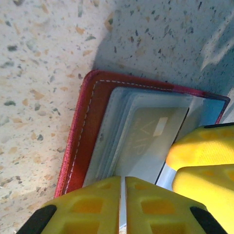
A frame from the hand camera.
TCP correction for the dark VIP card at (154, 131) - Right 2 cm / up 2 cm.
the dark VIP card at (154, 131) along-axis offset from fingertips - 2 cm.
